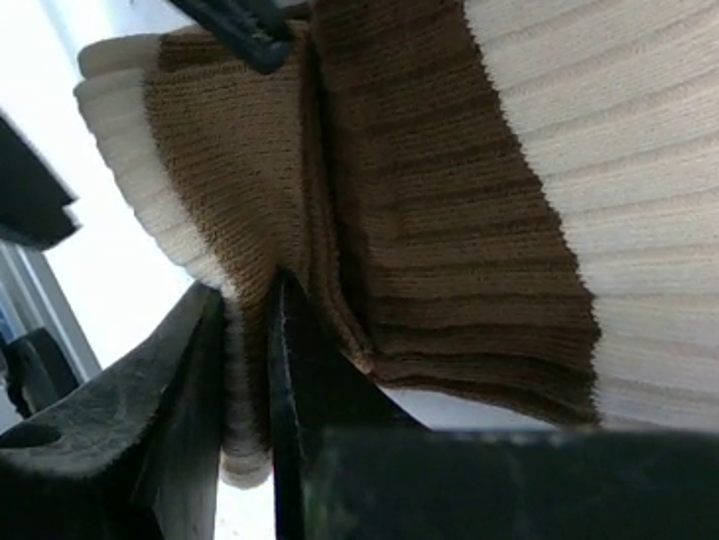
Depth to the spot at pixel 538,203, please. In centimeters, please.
roughly 11.9 centimeters

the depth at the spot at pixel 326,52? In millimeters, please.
roughly 132 millimeters

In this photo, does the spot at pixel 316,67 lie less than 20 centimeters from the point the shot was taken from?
yep

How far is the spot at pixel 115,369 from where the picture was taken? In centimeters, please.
roughly 9.7 centimeters

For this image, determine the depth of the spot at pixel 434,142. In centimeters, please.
roughly 12.6 centimeters

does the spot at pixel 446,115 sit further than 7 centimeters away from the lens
yep

